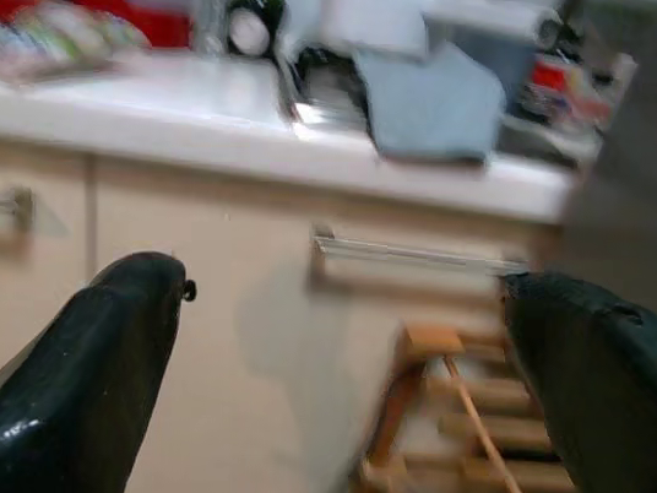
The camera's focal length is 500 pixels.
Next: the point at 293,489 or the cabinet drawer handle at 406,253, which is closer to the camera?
The cabinet drawer handle at 406,253.

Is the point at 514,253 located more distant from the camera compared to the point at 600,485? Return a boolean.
True

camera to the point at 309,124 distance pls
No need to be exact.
Approx. 41 centimetres.

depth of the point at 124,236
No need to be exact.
Approx. 41 centimetres.

